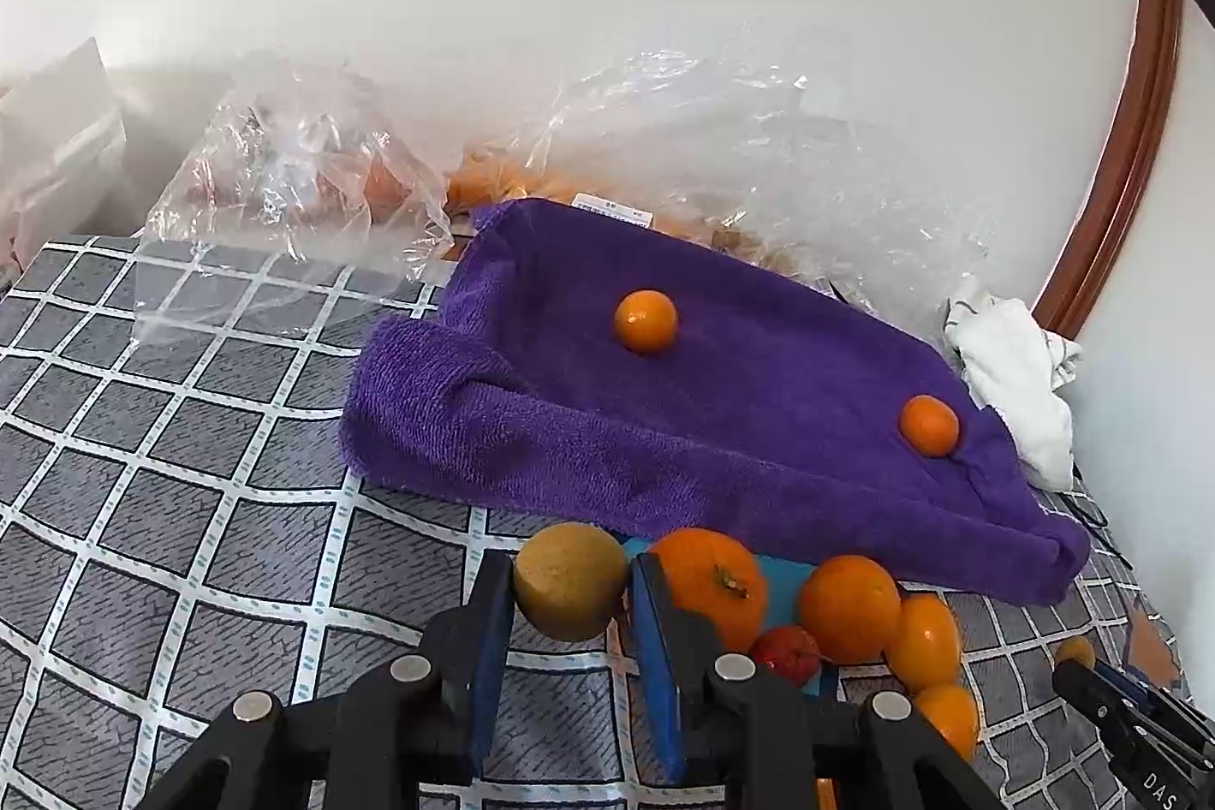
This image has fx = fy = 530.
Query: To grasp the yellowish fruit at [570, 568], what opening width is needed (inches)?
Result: 1.0 inches
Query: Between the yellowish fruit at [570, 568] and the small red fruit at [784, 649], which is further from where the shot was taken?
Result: The small red fruit
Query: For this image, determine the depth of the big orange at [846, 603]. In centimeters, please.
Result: 15.0 centimeters
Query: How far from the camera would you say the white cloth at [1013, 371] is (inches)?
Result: 12.9 inches
